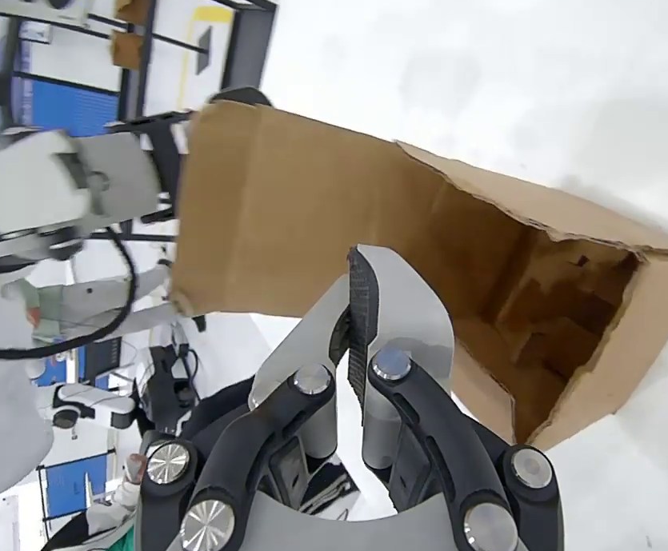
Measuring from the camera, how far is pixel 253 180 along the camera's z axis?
14.3 centimetres

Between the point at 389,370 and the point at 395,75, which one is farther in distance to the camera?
the point at 395,75

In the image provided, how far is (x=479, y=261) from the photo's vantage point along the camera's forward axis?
0.196m

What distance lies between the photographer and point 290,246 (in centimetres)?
15.8

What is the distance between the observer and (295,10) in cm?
40.7

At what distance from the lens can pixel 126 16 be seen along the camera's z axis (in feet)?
3.590

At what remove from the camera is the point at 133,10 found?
3.549 feet

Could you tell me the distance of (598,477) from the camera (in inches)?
7.09

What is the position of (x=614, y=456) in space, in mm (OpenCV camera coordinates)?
(135, 90, 173)

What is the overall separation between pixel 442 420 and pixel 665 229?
0.519ft

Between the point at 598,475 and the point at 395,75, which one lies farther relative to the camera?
the point at 395,75

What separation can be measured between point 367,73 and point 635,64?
20.8 cm

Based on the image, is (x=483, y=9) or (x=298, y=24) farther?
(x=298, y=24)

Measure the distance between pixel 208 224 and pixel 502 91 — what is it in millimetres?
187

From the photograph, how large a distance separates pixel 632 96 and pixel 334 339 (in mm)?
184

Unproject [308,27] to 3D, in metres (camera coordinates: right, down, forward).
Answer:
(-0.031, -0.250, 0.388)

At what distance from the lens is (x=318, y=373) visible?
0.287ft
